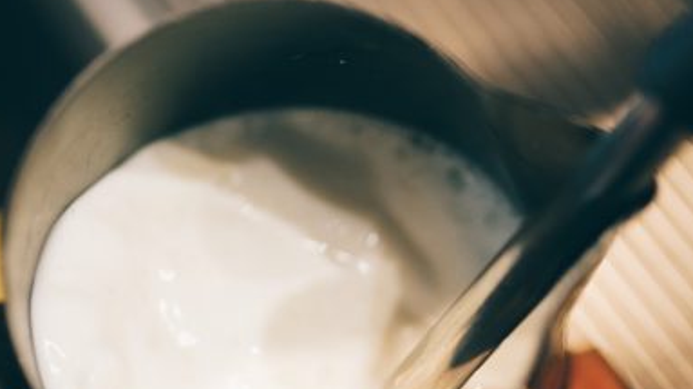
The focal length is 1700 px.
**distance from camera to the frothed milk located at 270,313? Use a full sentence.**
The frothed milk located at 270,313 has a depth from the camera of 27.2 cm.

